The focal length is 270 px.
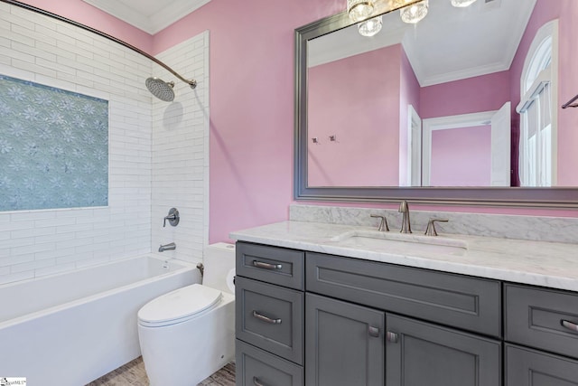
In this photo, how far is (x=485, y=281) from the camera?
77cm

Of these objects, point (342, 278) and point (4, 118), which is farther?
point (4, 118)

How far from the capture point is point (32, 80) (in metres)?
1.97

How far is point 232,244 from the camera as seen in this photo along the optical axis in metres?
2.08

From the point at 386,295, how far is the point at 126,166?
2504mm

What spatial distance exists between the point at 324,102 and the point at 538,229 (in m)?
1.21

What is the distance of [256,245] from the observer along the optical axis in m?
1.24

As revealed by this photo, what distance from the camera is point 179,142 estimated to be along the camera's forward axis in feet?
8.05

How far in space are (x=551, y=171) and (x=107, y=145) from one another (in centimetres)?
298

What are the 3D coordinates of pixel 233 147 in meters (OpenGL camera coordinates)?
(-0.43, 0.35, -2.08)

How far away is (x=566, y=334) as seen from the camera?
2.23 ft

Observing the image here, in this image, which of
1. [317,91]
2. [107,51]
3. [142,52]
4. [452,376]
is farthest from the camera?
[107,51]

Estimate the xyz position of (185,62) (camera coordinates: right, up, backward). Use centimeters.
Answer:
(-92, 115, -241)

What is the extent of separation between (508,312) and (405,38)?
1.35m

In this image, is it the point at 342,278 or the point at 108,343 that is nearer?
the point at 342,278

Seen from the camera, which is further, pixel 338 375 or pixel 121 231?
pixel 121 231

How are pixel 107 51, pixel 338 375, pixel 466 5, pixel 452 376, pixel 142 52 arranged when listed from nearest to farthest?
1. pixel 452 376
2. pixel 338 375
3. pixel 466 5
4. pixel 142 52
5. pixel 107 51

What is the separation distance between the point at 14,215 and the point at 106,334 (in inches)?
43.1

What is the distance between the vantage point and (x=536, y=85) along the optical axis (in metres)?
1.13

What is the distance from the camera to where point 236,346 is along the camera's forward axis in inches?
52.2

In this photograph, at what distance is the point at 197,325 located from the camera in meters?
1.54

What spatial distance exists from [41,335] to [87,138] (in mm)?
1505

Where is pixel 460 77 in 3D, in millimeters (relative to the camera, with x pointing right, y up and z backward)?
(819, 554, -1300)
